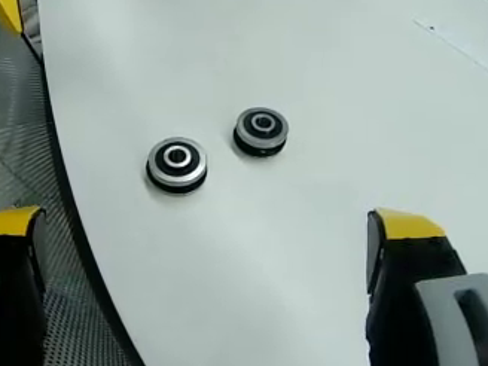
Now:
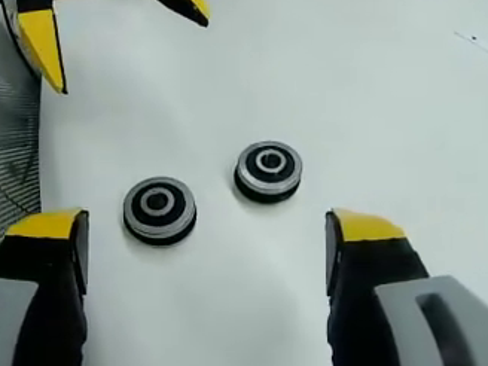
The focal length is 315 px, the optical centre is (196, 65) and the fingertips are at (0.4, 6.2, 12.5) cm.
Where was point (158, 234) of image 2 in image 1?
[179, 183]
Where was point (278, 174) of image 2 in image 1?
[270, 133]
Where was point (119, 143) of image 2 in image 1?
[115, 107]
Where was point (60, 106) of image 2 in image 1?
[63, 79]
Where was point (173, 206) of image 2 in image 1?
[190, 159]
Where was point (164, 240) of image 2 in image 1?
[184, 188]
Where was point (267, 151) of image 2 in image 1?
[259, 114]
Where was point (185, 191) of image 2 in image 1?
[197, 147]
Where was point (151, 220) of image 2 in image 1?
[173, 172]
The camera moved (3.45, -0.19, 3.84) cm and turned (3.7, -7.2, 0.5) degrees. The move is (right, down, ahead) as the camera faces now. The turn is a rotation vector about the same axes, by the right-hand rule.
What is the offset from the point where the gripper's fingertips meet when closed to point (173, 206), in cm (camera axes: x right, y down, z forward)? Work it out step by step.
Same point in image 1: (190, 159)
Lens distortion: large, but it has little effect on this depth
Corrected for the turn = (190, 159) rotated by (-3.7, 7.2, -0.5) degrees = (231, 182)
Shift in x = 231 - 173 = 58 px
Pixels from centre = 231 - 196 = 35 px
Depth = (focal length * move right - pixels from centre * move ahead) / shift = (315 * 3.45 - 35 * 3.84) / 58 = (1086.75 - 134.4) / 58 = 952.35 / 58 = 16.4 cm
Right of the camera ~ -1.3 cm
Down from the camera ~ 7.9 cm
From the fingertips = (right, down, depth) - fingertips = (-1.3, 7.9, 16.4) - (0.4, 6.2, 12.5) = (-1.7, 1.7, 3.9) cm
Would the fingertips close on that exact spot? no
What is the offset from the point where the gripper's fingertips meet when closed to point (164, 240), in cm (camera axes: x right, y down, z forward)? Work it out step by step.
Same point in image 1: (184, 188)
Lens distortion: large, but it has little effect on this depth
Corrected for the turn = (184, 188) rotated by (-3.7, 7.2, -0.5) degrees = (225, 212)
Shift in x = 225 - 164 = 61 px
Pixels from centre = 225 - 196 = 29 px
Depth = (focal length * move right - pixels from centre * move ahead) / shift = (315 * 3.45 - 29 * 3.84) / 61 = (1086.75 - 111.36) / 61 = 975.39 / 61 = 16.0 cm
Right of the camera ~ -1.9 cm
Down from the camera ~ 10.0 cm
From the fingertips = (right, down, depth) - fingertips = (-1.9, 10.0, 16.0) - (0.4, 6.2, 12.5) = (-2.3, 3.8, 3.5) cm
Would the fingertips close on that exact spot? no
